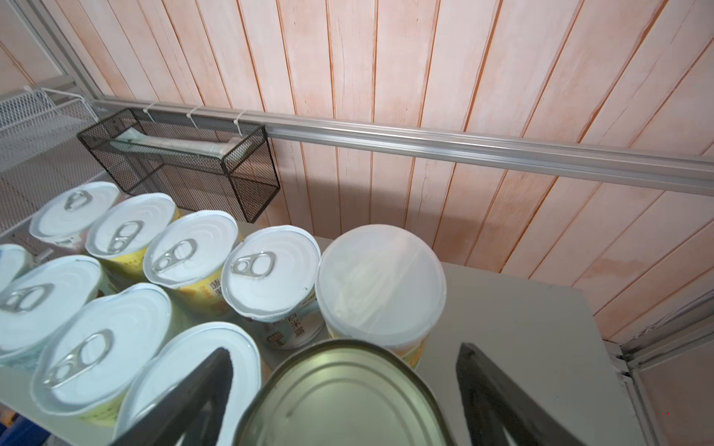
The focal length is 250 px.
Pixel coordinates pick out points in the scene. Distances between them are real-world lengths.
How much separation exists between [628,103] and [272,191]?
0.526 meters

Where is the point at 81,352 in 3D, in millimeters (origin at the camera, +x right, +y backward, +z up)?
(-160, -155, -79)

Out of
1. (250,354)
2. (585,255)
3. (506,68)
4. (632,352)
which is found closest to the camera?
(250,354)

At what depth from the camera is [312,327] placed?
204 millimetres

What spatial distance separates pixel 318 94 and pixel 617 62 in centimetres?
37.1

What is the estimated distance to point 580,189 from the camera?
367 millimetres

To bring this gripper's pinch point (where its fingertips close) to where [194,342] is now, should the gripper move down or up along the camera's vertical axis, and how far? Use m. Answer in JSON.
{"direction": "down", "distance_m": 0.021}

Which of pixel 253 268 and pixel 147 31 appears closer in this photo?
pixel 253 268

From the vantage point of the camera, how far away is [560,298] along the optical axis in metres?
0.216

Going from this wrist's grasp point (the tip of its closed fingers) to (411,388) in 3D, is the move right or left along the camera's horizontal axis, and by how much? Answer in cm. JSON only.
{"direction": "right", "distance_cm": 2.7}

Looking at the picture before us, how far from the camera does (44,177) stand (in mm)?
520

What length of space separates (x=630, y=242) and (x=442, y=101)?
365 millimetres

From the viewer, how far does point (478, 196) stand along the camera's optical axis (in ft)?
1.417

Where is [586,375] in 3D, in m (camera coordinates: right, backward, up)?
(0.176, -0.177, -0.105)

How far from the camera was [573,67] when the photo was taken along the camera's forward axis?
28.8cm

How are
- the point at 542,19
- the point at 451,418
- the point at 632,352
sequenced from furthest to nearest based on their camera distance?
1. the point at 632,352
2. the point at 542,19
3. the point at 451,418

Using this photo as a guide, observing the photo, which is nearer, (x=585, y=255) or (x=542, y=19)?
(x=542, y=19)

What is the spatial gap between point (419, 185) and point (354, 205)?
145 mm

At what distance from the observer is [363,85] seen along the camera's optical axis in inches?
15.02

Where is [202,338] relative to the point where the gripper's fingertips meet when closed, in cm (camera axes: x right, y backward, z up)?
(-8.4, -6.0, -1.9)

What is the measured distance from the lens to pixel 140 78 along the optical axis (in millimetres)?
510

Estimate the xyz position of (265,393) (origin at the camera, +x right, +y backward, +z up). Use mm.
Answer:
(-27, -93, -61)

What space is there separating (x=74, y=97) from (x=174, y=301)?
0.570 m

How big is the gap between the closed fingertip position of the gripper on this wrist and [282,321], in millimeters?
100

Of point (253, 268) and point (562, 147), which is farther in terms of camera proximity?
point (562, 147)

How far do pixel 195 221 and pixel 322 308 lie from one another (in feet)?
0.509

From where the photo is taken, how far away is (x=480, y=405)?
0.262ft
